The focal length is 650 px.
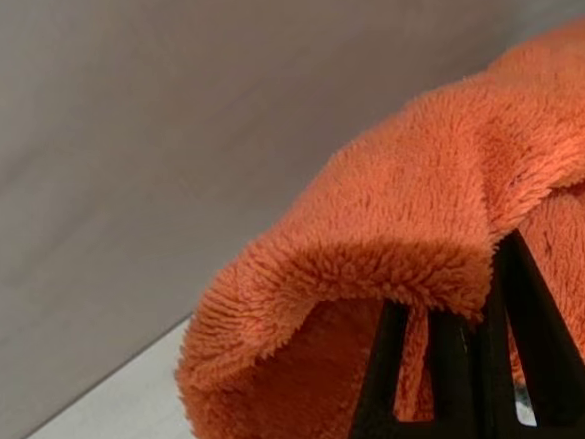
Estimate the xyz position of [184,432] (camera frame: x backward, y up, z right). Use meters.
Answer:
(-0.201, -0.065, -0.032)

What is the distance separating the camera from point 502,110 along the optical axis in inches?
4.84

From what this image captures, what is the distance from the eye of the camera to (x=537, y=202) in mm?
122

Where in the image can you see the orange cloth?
(479, 215)

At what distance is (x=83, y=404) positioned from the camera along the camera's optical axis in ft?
0.710

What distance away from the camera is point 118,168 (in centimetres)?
16.7

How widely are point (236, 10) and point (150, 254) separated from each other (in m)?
0.074

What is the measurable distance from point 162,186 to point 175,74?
33mm

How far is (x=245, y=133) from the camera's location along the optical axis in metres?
0.182

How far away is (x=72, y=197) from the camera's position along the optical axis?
165 mm

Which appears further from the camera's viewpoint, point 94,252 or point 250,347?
point 94,252

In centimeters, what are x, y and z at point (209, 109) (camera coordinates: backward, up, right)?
(-17.0, 2.7, -2.0)

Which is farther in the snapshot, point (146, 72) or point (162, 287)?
point (162, 287)

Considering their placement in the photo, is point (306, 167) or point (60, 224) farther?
point (306, 167)

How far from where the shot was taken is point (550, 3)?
8.58 inches

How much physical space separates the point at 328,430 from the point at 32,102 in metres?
0.090

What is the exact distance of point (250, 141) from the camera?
18.5 centimetres

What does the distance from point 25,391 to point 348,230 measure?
13.5 centimetres
